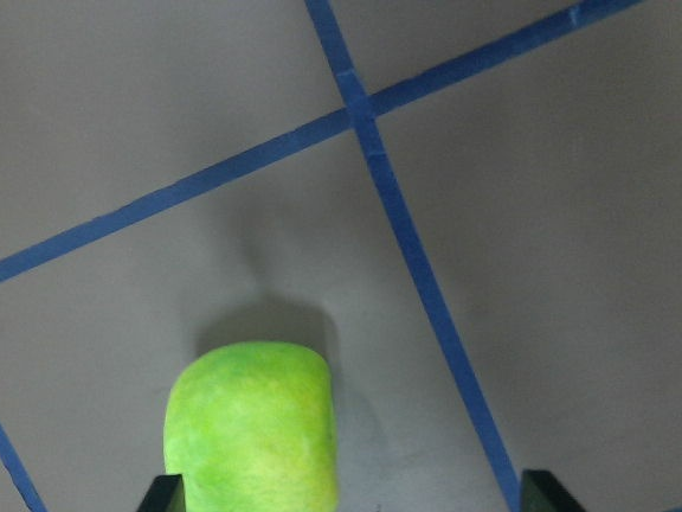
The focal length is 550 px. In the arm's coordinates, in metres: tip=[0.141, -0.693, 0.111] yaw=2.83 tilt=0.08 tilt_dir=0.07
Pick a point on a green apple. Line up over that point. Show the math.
Green apple: pixel (249, 426)
Going straight down, the gripper lands at: (350, 371)
Offset right in the image ≈ -0.038 m
Offset up in the image ≈ -0.001 m
Image right, in the arm's axes = (cos(yaw), sin(yaw)) = (cos(2.83), sin(2.83)) = (-0.952, 0.307)
Image up, in the arm's axes = (-sin(yaw), cos(yaw)) = (-0.307, -0.952)
Move = offset right * image right + offset up * image up = -0.038 * (-0.952, 0.307) + (-0.001) * (-0.307, -0.952) = (0.036, -0.011) m
Goal = tip + move = (0.141, -0.693) + (0.036, -0.011) = (0.177, -0.704) m
Length of the move = sqrt(0.036^2 + (-0.011)^2) = 0.038 m
Already lined up (within 0.02 m)? 0.038 >= 0.02, so no
